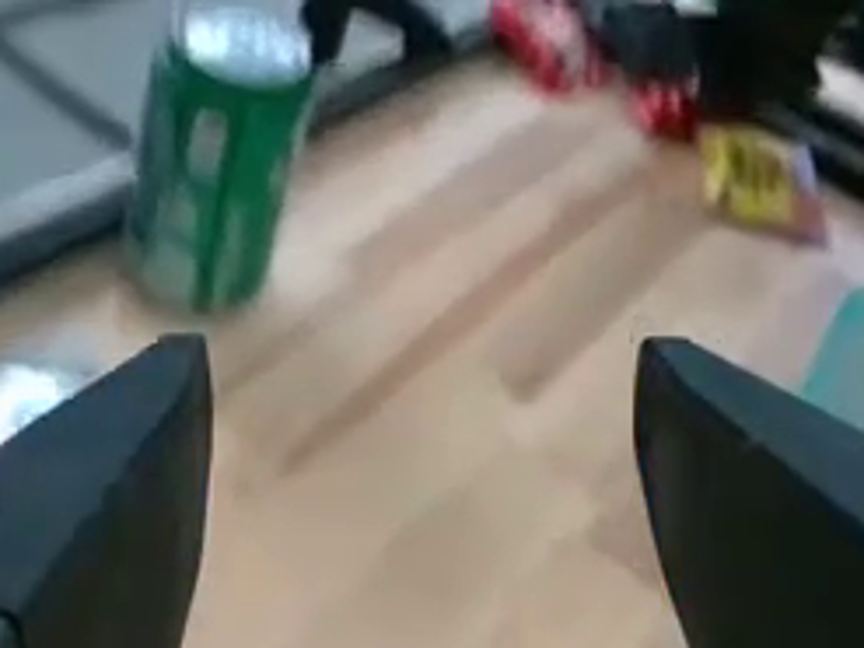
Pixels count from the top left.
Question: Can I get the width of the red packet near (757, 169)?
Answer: I'd put it at 7.4 centimeters.

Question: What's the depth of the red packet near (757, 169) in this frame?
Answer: 67.9 centimeters from the camera.

